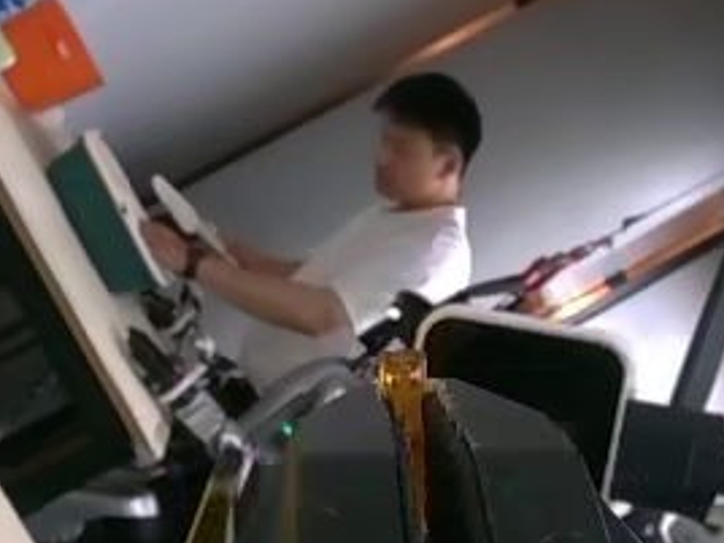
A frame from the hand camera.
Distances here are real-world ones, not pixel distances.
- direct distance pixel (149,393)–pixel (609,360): 1201 millimeters.
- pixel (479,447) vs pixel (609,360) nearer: Pixel (479,447).
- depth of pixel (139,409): 1246 millimeters.
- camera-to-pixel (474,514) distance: 74 millimeters.
